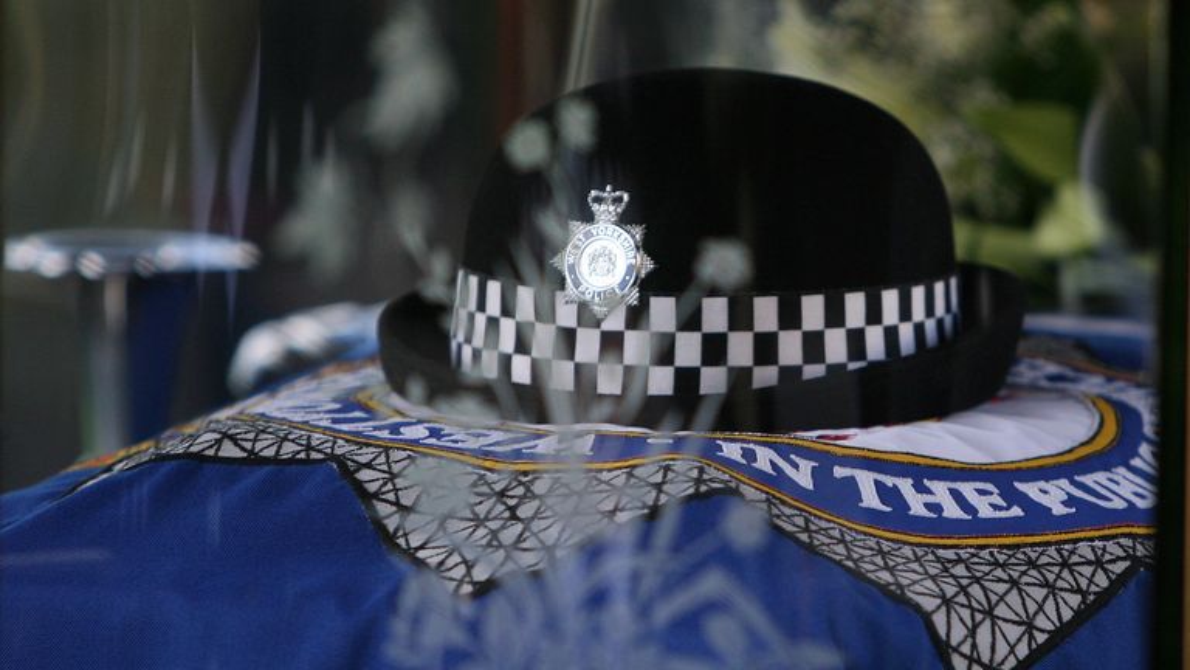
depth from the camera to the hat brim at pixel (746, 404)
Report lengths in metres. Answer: 0.69 metres
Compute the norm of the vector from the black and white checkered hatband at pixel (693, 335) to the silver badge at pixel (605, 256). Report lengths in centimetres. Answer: 5 centimetres
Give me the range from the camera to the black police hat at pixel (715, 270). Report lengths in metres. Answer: 0.69 metres
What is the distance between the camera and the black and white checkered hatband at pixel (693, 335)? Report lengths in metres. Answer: 0.69 metres
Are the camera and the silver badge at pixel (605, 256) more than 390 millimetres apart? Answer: yes
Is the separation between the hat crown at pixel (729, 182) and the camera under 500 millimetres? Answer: no
